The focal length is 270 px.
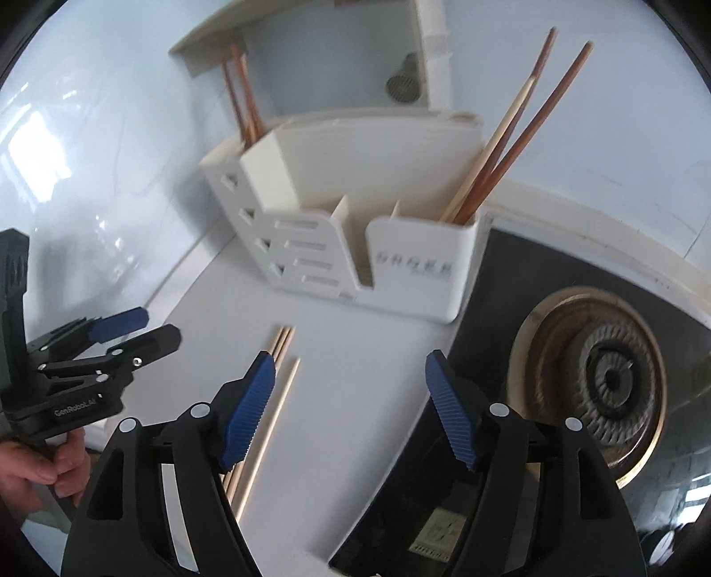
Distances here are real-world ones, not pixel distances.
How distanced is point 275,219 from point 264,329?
14.5 cm

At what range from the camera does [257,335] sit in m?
0.300

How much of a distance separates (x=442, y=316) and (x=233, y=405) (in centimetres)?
20.4

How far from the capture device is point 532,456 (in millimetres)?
55

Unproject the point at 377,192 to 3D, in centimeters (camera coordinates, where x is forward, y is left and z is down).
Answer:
(20.6, -1.8, -7.7)

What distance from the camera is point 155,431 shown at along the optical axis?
6.1cm

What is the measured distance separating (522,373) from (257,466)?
260 mm

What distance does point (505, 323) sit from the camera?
233mm

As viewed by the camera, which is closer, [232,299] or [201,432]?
[201,432]

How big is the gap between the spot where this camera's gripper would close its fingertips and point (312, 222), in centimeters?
11.7

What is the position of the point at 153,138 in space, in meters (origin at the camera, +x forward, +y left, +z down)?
(0.223, 0.240, -0.183)

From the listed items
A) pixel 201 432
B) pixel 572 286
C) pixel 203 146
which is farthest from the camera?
pixel 203 146

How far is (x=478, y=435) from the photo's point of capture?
6.3 cm

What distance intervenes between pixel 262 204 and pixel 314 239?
51 millimetres

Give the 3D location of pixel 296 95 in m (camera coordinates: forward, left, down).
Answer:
(0.338, 0.088, -0.302)

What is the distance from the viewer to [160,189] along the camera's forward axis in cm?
25.9

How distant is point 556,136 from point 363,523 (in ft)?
1.420

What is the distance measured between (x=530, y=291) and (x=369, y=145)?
8.47 inches

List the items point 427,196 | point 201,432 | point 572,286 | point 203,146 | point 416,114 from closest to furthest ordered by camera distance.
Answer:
point 201,432, point 416,114, point 427,196, point 572,286, point 203,146

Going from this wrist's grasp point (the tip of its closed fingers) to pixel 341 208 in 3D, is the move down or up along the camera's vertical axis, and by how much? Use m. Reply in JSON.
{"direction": "up", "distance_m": 0.105}

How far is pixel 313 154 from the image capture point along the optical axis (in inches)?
7.61

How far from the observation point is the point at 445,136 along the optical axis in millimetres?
150

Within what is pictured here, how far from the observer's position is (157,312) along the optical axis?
301mm

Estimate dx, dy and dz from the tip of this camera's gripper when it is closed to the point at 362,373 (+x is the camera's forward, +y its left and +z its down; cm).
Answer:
(12.0, -0.7, 4.2)

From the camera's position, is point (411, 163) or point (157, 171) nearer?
point (411, 163)

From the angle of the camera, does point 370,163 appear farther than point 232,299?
No

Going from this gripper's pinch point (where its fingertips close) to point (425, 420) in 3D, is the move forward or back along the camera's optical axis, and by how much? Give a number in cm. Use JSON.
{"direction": "forward", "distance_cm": 7.4}
